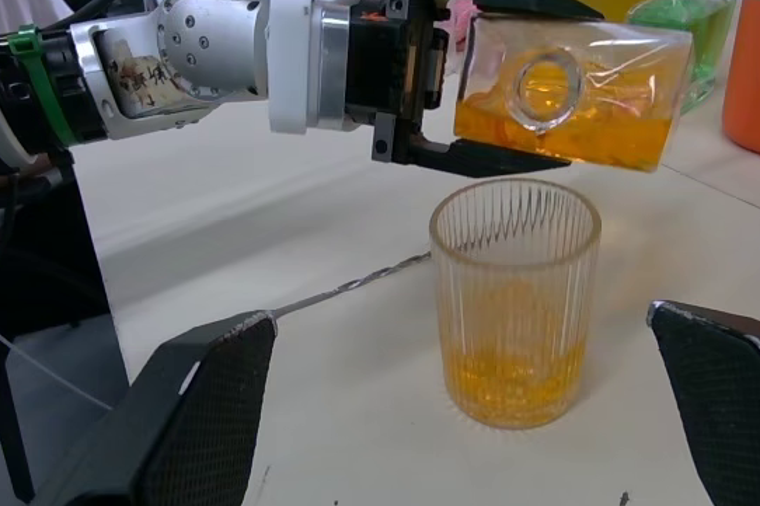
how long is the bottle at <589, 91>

8.8 centimetres

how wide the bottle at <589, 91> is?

5.4 centimetres

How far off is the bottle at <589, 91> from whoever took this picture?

22.3 centimetres

